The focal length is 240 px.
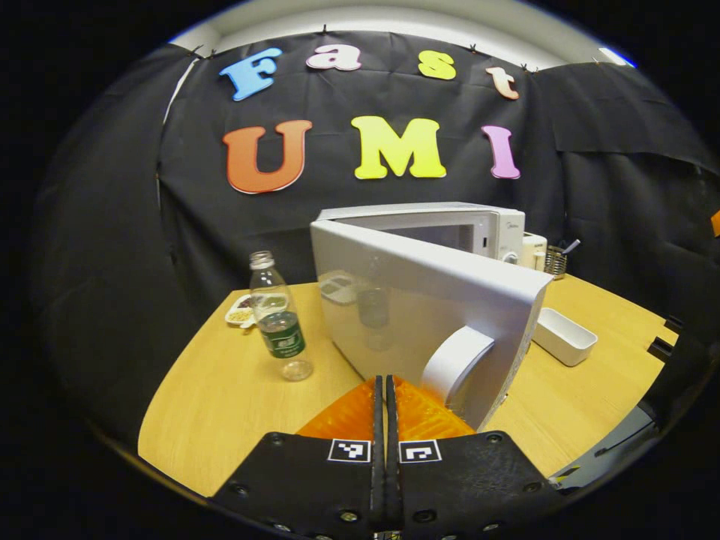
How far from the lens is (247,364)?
1.134 ft

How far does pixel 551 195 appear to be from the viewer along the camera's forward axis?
2.546 ft

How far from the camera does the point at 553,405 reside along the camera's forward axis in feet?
0.598

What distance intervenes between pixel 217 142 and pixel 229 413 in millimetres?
853

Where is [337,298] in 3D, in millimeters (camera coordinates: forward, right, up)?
(304, -29, -42)

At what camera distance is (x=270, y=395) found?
11.06 inches

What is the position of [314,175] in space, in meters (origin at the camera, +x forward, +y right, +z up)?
(0.721, -0.156, 0.347)

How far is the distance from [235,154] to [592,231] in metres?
1.484

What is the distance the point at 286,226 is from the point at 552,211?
111.3cm

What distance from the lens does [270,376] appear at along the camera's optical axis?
1.051ft

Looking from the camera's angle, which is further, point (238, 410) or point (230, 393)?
point (230, 393)

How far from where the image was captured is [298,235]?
75.5cm

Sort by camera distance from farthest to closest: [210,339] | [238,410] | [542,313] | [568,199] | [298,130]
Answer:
1. [568,199]
2. [298,130]
3. [210,339]
4. [542,313]
5. [238,410]

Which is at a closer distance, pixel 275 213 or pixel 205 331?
pixel 205 331

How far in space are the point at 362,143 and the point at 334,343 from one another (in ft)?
2.337

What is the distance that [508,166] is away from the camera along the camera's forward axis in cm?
77.7

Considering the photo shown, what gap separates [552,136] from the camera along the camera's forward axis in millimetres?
682

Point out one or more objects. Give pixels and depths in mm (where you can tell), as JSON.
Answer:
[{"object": "wire holder", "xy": [555, 261]}, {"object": "white rectangular dish", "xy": [564, 338]}, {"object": "clear bottle", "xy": [279, 319]}, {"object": "door", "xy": [430, 300], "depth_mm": 144}, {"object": "microwave", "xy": [468, 225], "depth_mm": 414}, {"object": "table", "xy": [228, 397], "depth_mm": 267}]
